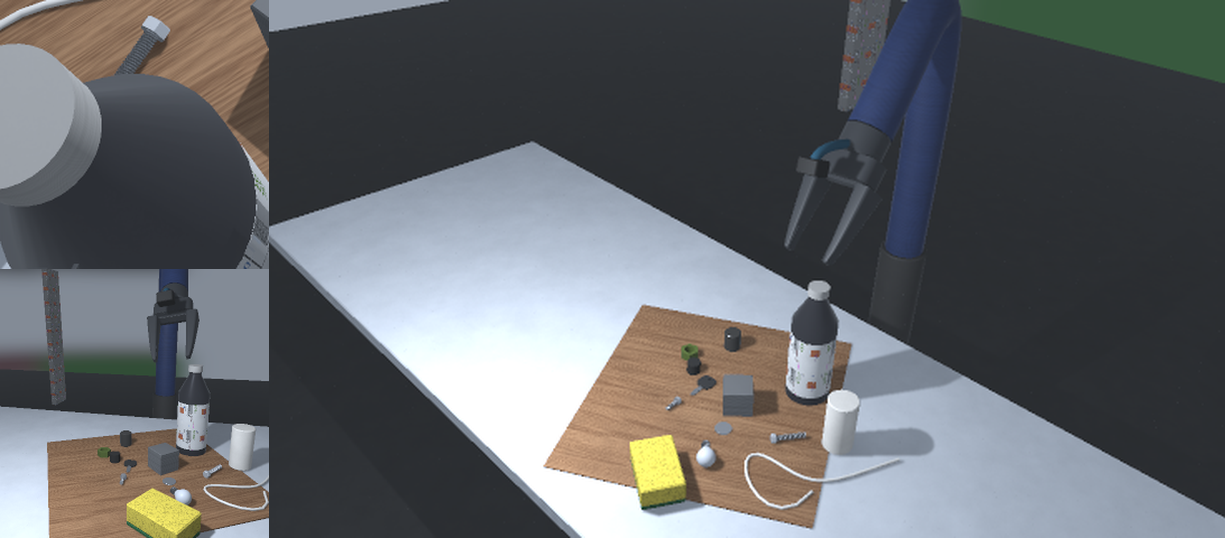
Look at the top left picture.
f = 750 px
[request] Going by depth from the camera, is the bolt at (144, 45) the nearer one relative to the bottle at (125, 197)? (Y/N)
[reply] N
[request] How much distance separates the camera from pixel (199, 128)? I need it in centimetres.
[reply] It's about 19.1 centimetres away.
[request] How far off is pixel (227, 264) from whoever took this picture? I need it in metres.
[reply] Its depth is about 0.198 metres.
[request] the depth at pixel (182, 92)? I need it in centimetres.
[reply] It's roughly 20.1 centimetres from the lens.
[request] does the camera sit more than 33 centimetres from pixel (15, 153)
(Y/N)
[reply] N
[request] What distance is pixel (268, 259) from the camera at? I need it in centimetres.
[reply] Depth: 23.1 centimetres.
